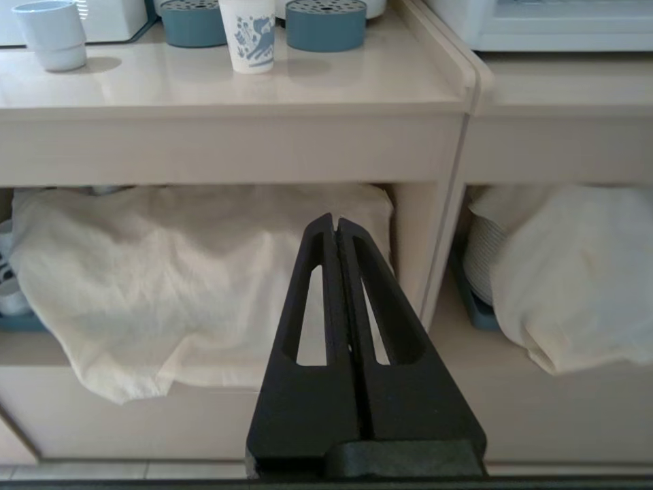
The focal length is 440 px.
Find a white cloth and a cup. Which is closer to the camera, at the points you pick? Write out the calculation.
White cloth: pixel (152, 266), depth ≈ 78.2 cm
Cup: pixel (49, 22), depth ≈ 54.7 cm
Compare the depths: 54.7 < 78.2
Closer to the camera: cup
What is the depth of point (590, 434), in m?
0.94
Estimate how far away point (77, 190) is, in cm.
88.3
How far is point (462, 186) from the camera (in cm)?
55.6
